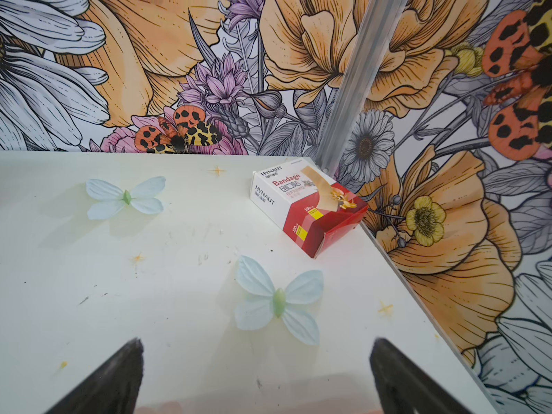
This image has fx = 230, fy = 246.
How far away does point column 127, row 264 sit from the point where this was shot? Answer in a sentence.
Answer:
In camera coordinates, point column 127, row 264 has a depth of 23.1 cm.
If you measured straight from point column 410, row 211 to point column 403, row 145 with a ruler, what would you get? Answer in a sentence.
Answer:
Between point column 410, row 211 and point column 403, row 145, the distance is 9.7 cm.
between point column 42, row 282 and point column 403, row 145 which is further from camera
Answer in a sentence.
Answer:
Seen from the camera, of point column 42, row 282 and point column 403, row 145 the further one is point column 403, row 145.
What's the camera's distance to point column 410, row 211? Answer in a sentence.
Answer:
The image puts point column 410, row 211 at a depth of 37.5 cm.
